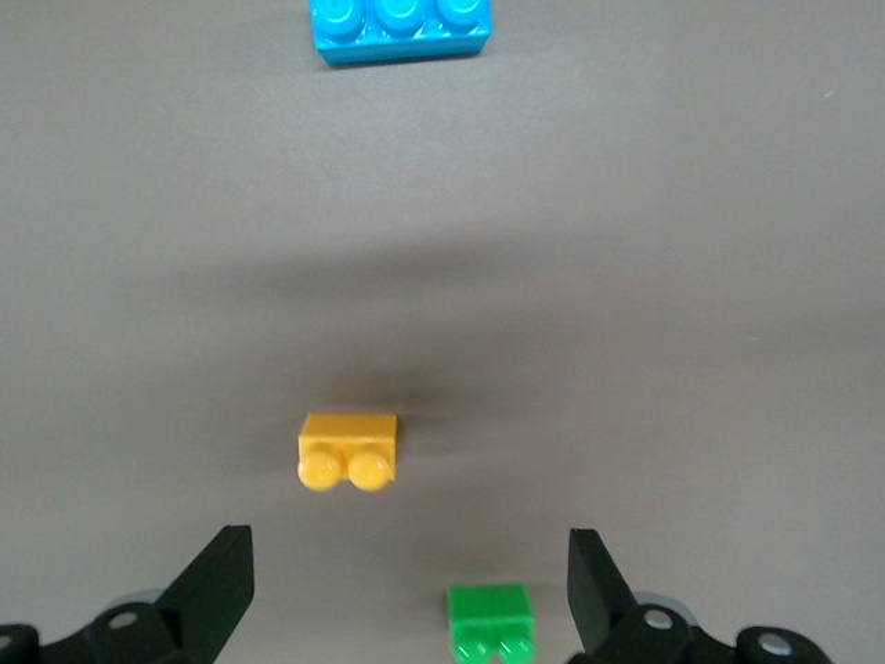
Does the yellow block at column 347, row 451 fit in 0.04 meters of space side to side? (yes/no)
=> No
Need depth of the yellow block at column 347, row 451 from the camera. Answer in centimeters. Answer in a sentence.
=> The range from the camera to the yellow block at column 347, row 451 is 35.1 centimeters.
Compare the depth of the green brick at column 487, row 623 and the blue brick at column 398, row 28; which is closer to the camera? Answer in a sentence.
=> Comparing how far the green brick at column 487, row 623 and the blue brick at column 398, row 28 are from the camera, the nearer is the blue brick.
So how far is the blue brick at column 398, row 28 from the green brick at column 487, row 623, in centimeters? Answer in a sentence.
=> The 3D distance between the blue brick at column 398, row 28 and the green brick at column 487, row 623 comes to 40.0 centimeters.
